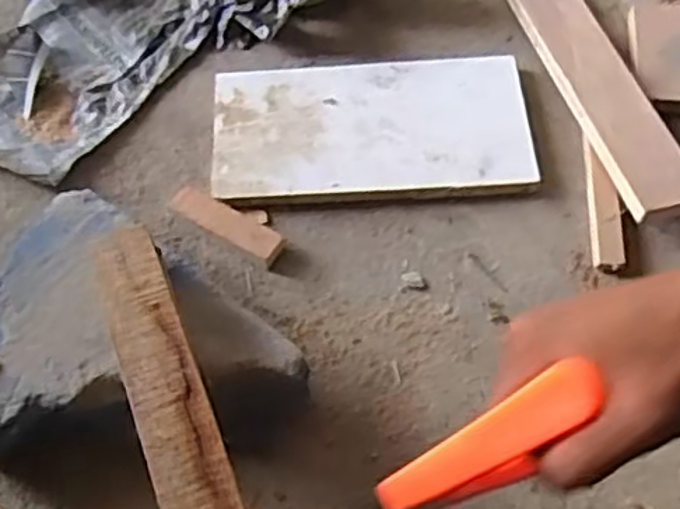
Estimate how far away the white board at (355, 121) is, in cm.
72.4
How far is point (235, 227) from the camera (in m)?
0.670
